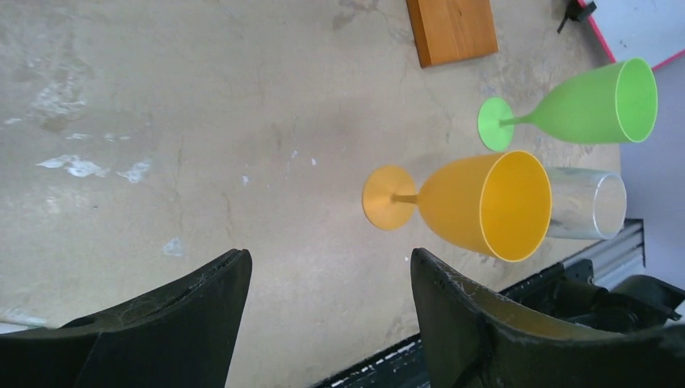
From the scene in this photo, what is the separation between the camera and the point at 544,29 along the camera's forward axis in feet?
1.733

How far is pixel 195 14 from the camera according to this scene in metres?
0.297

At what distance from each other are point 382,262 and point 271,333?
142 mm

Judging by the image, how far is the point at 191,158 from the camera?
11.82 inches

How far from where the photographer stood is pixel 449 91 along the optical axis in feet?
1.443

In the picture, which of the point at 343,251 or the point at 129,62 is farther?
the point at 343,251

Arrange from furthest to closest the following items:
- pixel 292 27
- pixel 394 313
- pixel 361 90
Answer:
1. pixel 394 313
2. pixel 361 90
3. pixel 292 27

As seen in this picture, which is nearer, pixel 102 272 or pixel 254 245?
pixel 102 272

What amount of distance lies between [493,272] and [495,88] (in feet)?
0.848

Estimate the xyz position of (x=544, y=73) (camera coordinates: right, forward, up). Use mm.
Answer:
(305, 533, 191)

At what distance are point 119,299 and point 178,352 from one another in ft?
0.806

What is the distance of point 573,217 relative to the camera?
0.983ft

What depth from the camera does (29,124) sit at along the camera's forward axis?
9.77 inches

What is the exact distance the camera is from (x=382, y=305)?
1.324 ft

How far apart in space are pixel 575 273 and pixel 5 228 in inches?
28.10

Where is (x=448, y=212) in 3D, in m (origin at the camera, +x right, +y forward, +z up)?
(0.077, 0.265, -0.011)

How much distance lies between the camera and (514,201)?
0.964ft
